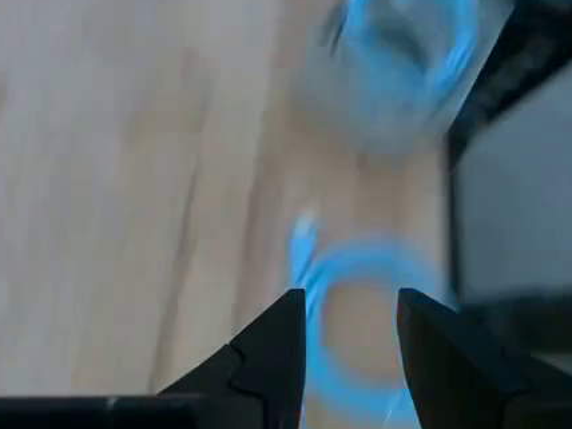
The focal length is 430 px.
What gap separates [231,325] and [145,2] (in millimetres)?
295

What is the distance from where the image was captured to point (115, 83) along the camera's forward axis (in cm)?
35.8

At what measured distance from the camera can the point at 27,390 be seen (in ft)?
0.870

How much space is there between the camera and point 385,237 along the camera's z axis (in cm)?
38.3

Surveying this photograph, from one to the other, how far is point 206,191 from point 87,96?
0.118m

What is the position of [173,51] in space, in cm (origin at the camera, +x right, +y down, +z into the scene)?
(-9.8, -14.2, 38.6)

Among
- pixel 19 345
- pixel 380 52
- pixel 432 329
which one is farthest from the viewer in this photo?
pixel 380 52

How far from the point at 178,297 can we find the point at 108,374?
2.58 inches

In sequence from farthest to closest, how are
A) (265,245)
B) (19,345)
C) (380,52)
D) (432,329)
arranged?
(380,52)
(265,245)
(19,345)
(432,329)

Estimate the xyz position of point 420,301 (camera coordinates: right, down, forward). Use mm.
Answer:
(30, 19, 94)

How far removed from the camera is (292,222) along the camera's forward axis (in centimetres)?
36.0

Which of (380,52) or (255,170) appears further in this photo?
(380,52)

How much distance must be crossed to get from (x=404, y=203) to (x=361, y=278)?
9.1 cm

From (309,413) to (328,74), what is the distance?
0.310m

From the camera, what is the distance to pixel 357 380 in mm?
326

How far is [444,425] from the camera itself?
0.076m

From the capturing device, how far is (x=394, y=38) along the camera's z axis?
44.6 cm

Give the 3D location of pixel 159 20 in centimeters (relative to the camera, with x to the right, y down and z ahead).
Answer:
(-11.2, -17.2, 39.4)

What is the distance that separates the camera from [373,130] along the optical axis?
42.3 centimetres

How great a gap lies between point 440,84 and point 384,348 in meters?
0.267

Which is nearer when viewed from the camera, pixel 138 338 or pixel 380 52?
pixel 138 338

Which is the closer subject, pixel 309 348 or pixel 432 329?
pixel 432 329

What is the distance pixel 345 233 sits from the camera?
1.219ft
